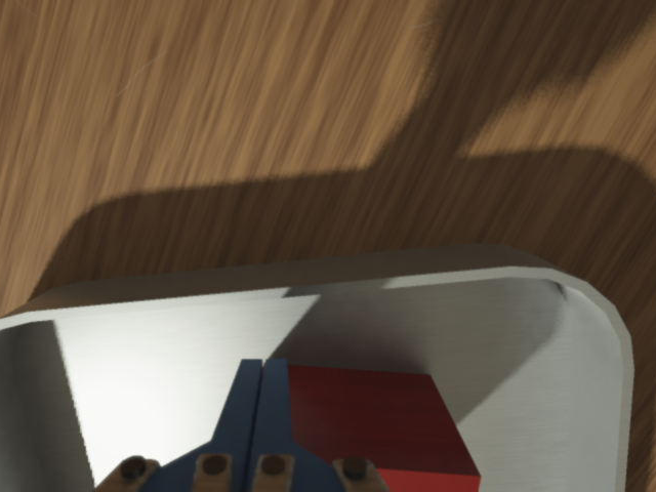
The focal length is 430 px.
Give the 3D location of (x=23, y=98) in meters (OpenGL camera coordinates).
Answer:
(-0.106, 0.051, -0.141)

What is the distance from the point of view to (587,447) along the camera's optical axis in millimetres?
163

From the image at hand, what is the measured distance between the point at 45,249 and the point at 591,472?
0.712 feet

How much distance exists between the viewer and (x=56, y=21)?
0.136 m

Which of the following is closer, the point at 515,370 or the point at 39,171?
the point at 39,171

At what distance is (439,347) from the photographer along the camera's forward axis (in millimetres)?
165

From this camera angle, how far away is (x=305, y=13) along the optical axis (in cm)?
13.8

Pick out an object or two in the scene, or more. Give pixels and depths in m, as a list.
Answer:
- block [381,426]: 0.133 m
- tray [176,368]: 0.164 m

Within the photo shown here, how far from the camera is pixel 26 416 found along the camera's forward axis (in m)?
0.167

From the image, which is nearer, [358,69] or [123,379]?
[358,69]

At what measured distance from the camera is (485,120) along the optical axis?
0.487ft

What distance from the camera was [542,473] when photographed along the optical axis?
179 mm

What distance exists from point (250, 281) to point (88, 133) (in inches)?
3.07

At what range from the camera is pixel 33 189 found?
14.8 cm

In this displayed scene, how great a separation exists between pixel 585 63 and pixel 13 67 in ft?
0.626

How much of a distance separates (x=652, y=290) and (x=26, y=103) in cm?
23.4

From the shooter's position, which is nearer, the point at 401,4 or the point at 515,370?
the point at 401,4

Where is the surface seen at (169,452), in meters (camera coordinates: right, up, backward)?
(-0.066, -0.085, -0.172)
